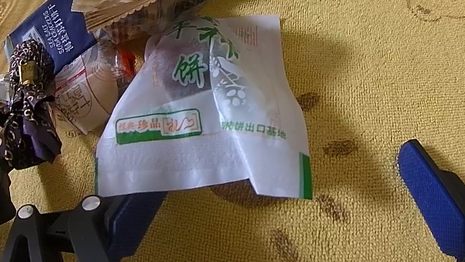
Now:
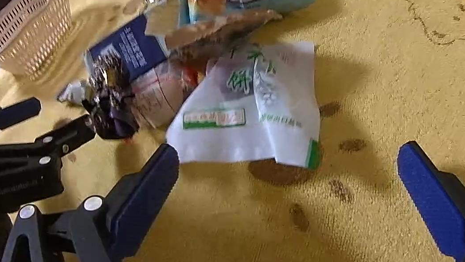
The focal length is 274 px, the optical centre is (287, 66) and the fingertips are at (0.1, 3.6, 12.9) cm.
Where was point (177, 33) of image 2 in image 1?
[106, 5]
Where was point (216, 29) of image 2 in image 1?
out of view
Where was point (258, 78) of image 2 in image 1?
[217, 67]
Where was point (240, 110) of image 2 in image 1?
[192, 113]
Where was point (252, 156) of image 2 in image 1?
[216, 178]
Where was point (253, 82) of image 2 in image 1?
[209, 72]
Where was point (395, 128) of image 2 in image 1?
[389, 123]
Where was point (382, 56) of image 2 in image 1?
[363, 33]
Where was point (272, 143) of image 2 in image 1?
[244, 159]
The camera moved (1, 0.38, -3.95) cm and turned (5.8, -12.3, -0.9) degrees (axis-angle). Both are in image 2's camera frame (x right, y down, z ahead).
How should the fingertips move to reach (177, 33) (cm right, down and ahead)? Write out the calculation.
In image 1: (106, 5)
Lens distortion: too large to triangulate
Depth by eye ≈ 14.0 cm
Right of the camera ≈ -6.0 cm
Down from the camera ≈ -1.8 cm
Offset = (right, down, depth) - fingertips = (-6.0, -1.8, 14.0) - (0.1, 3.6, 12.9) = (-6.1, -5.4, 1.1) cm
Between the fingers? no
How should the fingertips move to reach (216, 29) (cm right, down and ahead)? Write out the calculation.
In image 1: out of view, so can't triangulate
Depth by eye ≈ 14.8 cm
Right of the camera ≈ -4.0 cm
Down from the camera ≈ -2.0 cm
Offset = (right, down, depth) - fingertips = (-4.0, -2.0, 14.8) - (0.1, 3.6, 12.9) = (-4.1, -5.6, 1.9) cm
Between the fingers? no
